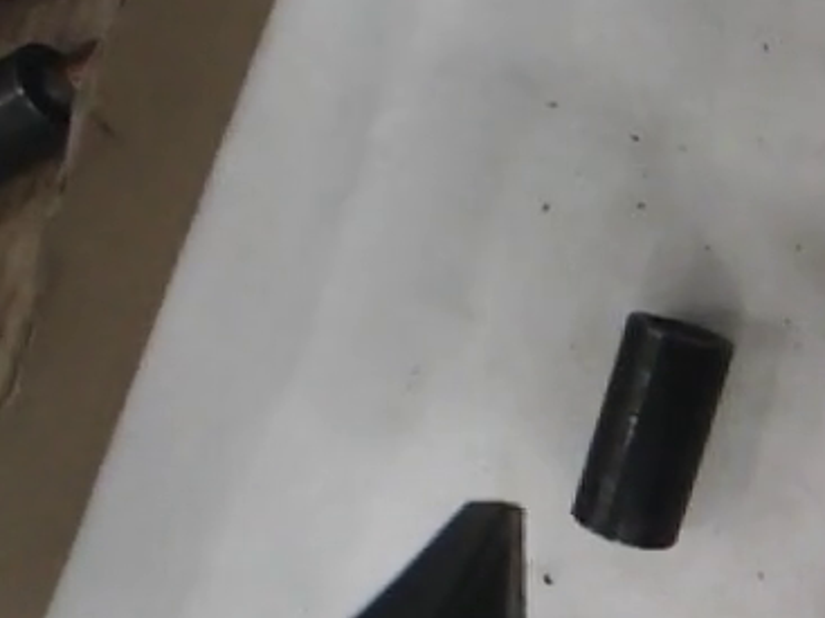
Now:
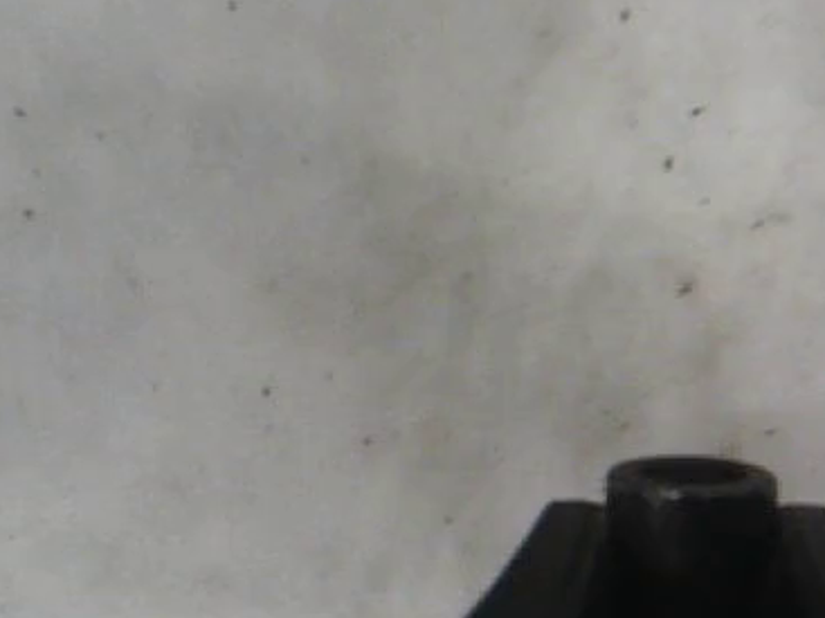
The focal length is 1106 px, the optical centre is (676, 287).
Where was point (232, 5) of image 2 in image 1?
[768, 49]
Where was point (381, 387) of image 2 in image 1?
out of view
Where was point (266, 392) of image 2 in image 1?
[802, 324]
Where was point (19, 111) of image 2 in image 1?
[638, 139]
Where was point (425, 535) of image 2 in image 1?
out of view
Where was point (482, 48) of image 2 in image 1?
out of view
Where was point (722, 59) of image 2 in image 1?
out of view
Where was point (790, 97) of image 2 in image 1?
out of view
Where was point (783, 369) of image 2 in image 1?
out of view
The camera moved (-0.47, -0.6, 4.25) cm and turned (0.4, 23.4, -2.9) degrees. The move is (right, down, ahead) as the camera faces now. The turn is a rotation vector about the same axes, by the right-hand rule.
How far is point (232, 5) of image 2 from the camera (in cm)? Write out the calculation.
Same point in image 1: (768, 49)
Lens distortion: small
With the camera's turn undone = (768, 49) rotated by (-0.4, -23.4, 2.9) degrees = (316, 39)
Parallax in x = 316 − 232 = 84 px
Pixels from centre = 316 − 676 = -360 px
Depth = (focal length × move right − pixels from centre × move ahead) ÷ parallax = (1106 × (-0.47) − (-360) × 4.25) ÷ 84 = (-519.82 − (-1530)) ÷ 84 = 1010.18 ÷ 84 = 12.0 cm
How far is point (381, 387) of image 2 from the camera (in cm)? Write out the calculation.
Same point in image 1: out of view, so can't triangulate
Depth by eye ≈ 13.5 cm
